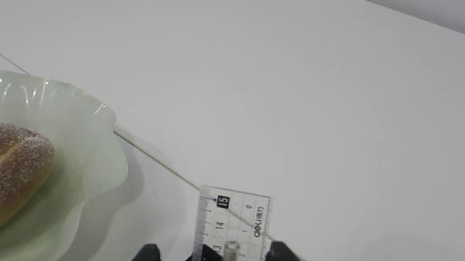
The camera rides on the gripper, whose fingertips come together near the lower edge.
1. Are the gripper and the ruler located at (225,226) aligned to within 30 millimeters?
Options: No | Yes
Yes
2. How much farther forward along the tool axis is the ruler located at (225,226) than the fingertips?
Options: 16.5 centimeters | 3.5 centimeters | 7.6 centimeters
3.5 centimeters
